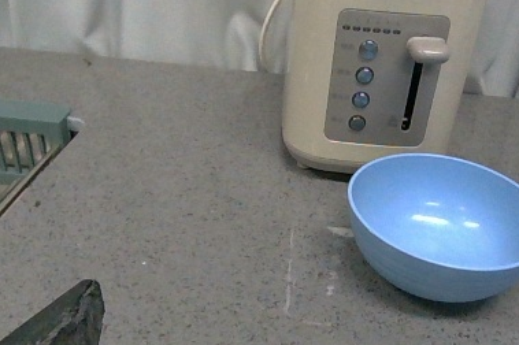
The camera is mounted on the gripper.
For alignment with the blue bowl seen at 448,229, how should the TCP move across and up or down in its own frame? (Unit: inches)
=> right: 5.0 and down: 6.6
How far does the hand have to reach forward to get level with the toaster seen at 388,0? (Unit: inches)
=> 13.5
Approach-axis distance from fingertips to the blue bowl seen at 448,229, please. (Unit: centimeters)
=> 28.1
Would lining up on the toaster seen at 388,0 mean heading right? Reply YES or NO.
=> YES.
